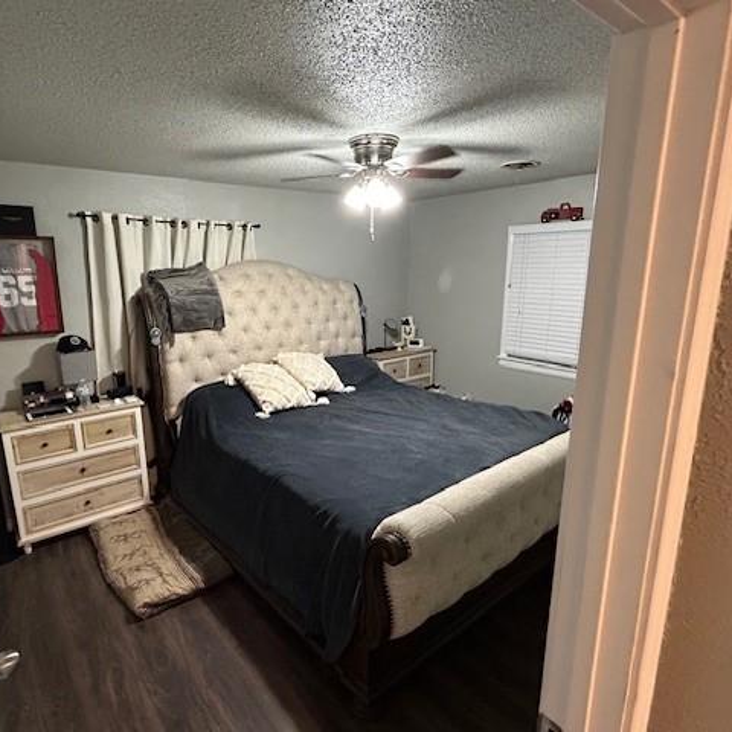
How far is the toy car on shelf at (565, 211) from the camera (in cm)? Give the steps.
Edge pixels: (541, 213), (583, 211)
Physical span ≈ 33.7 cm
Apparent span = √((583 − 541)² + (213 − 211)²) = 42 px
Focal length ≈ 460 px
Distance = focal length × physical span / apparent span = 460 × 33.7 / 42 = 369.1 cm
